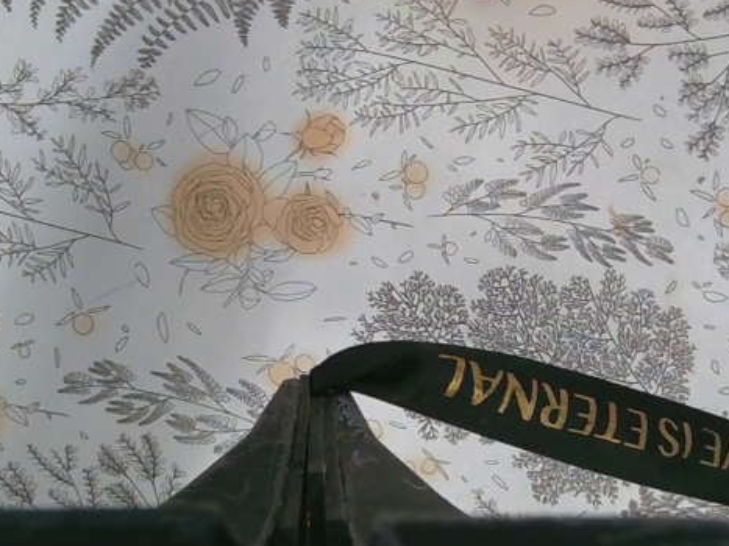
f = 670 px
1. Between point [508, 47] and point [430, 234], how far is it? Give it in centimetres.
9.1 centimetres
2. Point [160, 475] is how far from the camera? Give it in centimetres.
28.4 centimetres
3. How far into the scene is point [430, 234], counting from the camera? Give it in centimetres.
30.0 centimetres
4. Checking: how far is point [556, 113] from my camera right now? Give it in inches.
12.1 inches
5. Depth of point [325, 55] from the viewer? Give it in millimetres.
300 millimetres
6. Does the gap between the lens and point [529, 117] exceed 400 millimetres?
no
